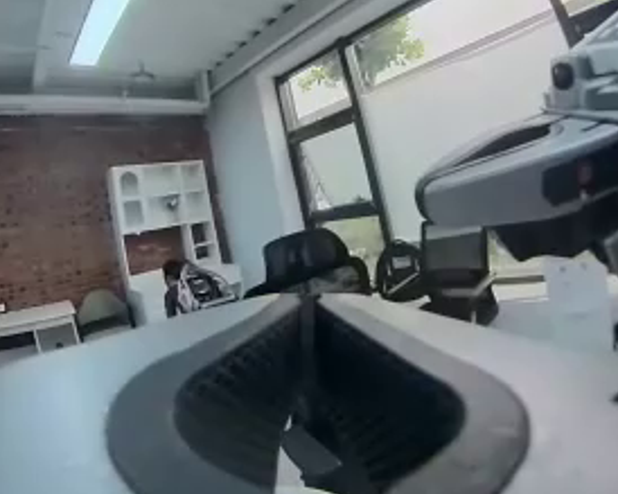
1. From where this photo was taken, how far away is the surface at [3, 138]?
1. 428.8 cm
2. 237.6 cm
2
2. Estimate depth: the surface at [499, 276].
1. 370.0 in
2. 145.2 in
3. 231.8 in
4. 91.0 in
4
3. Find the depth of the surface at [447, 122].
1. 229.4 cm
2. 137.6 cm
1
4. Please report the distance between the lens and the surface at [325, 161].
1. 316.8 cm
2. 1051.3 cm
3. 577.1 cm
1
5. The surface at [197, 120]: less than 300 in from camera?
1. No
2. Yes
2
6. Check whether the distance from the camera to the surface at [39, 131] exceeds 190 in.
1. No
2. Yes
1
